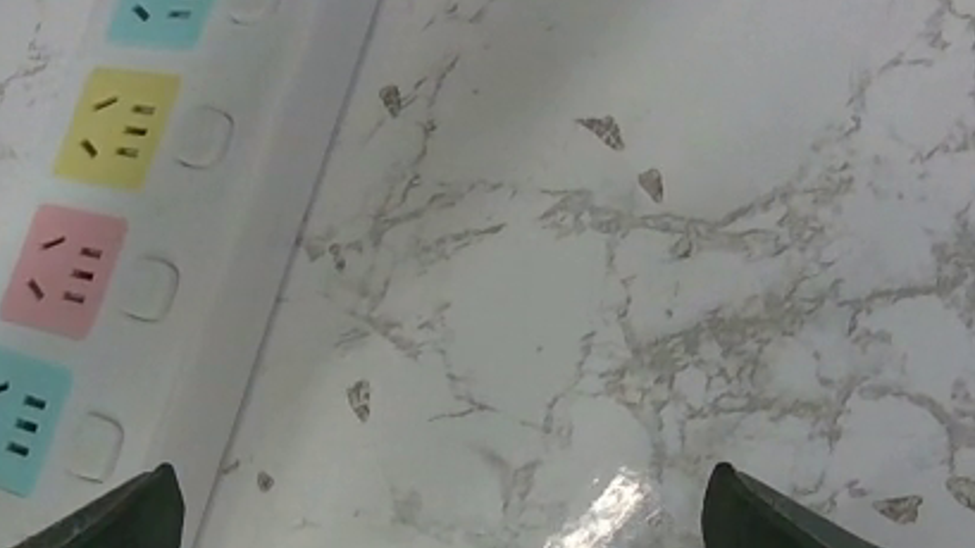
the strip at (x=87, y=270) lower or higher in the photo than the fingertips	Higher
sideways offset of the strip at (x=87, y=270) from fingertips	Left 9.3 cm
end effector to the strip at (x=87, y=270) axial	9.7 cm
